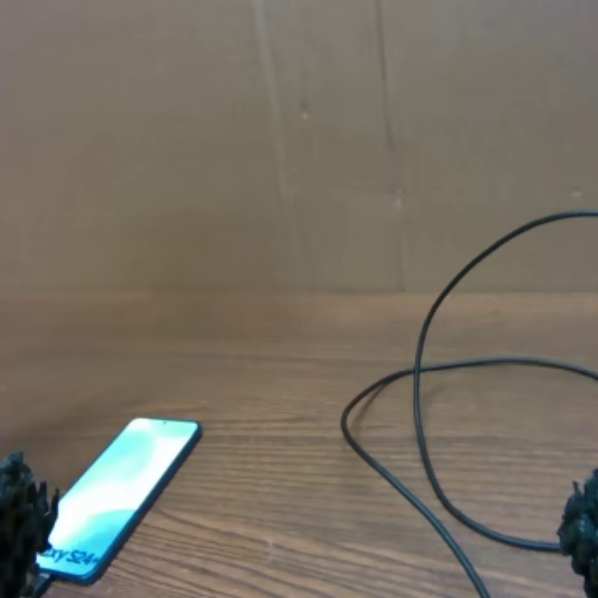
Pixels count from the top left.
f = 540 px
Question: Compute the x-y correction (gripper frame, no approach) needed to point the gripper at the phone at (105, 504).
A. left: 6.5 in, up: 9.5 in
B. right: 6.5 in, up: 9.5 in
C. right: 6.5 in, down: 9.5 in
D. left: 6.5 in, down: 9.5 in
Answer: D

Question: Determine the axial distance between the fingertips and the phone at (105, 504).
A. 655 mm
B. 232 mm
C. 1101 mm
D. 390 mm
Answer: B

